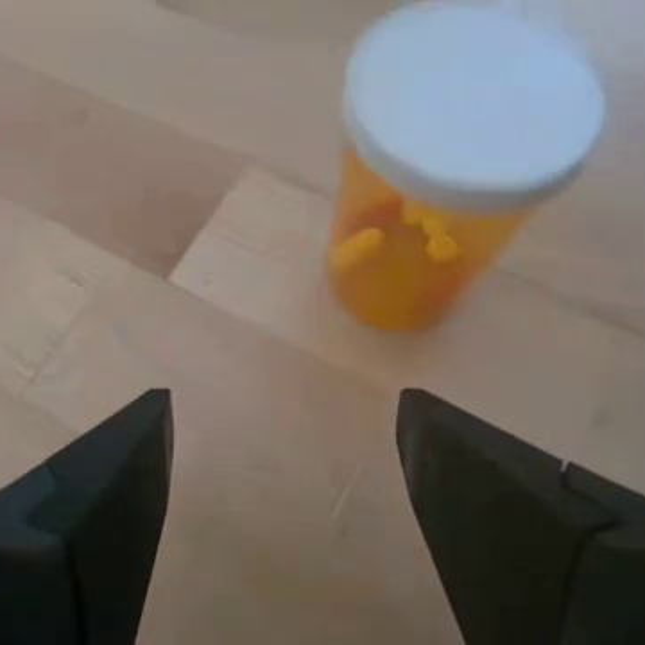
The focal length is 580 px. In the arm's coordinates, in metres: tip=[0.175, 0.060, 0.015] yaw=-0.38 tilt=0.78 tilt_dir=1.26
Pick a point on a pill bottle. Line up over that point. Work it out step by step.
Pill bottle: at (475, 95)
Spot straight below the gripper: (292, 457)
Gap right in the image: about 0.033 m
Gap up in the image: about 0.051 m
Image right, in the arm's axes = (cos(yaw), sin(yaw)) = (cos(-0.38), sin(-0.38)) = (0.929, -0.371)
Image up, in the arm's axes = (-sin(yaw), cos(yaw)) = (0.371, 0.929)
Move = gap right * image right + gap up * image up = 0.033 * (0.929, -0.371) + 0.051 * (0.371, 0.929) = (0.050, 0.035) m
Goal = tip + move = (0.175, 0.060) + (0.050, 0.035) = (0.225, 0.095) m
Length of the move = sqrt(0.050^2 + 0.035^2) = 0.061 m
Already lined up (within 0.02 m)? 0.061 >= 0.02, so no
